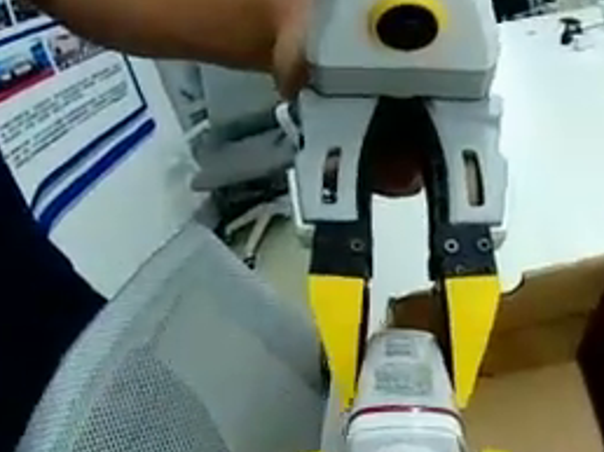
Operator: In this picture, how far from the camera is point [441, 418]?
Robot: 11 centimeters
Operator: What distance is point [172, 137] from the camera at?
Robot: 246 centimeters
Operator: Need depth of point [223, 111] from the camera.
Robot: 222 centimeters
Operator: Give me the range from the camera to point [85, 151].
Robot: 192 centimeters
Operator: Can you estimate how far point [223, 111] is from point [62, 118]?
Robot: 75 centimeters
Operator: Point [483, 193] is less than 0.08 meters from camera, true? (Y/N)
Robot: N
